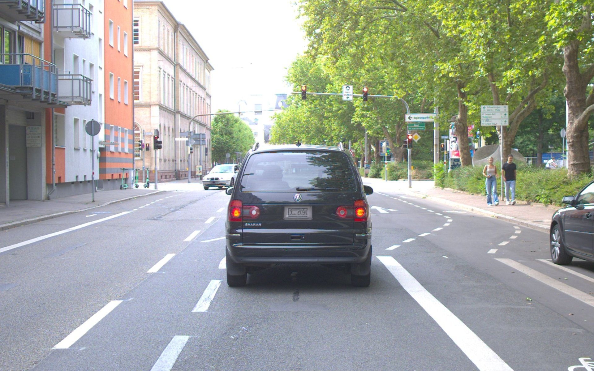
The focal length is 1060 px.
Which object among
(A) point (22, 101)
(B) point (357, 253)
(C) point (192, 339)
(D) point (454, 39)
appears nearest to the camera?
(C) point (192, 339)

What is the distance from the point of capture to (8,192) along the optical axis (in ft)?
116

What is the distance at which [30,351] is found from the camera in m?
8.52

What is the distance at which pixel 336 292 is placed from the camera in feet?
40.5

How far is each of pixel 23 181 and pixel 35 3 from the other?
8898mm

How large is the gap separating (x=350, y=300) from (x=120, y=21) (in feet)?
153

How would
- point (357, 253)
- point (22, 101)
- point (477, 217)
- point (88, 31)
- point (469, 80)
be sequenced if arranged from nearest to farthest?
point (357, 253) → point (477, 217) → point (22, 101) → point (88, 31) → point (469, 80)

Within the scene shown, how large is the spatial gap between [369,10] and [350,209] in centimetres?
3737

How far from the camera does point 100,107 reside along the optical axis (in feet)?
162

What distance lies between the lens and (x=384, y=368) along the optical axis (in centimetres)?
785

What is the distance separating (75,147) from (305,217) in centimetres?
3336

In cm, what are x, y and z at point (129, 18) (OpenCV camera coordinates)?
(-913, -893, 5845)

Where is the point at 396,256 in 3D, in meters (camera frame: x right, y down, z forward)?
(1.65, 1.21, 17.21)

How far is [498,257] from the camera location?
17203 millimetres

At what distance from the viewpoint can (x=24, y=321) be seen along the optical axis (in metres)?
10.2

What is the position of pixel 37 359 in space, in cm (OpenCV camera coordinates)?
(-200, 137, 823)

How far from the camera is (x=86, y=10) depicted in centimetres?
4150

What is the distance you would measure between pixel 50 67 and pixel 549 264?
2835cm

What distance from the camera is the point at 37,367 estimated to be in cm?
783

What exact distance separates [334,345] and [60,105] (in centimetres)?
3290

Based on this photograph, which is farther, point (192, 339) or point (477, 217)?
point (477, 217)

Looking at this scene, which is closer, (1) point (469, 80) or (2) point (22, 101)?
(2) point (22, 101)

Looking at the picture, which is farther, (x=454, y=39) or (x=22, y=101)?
(x=454, y=39)
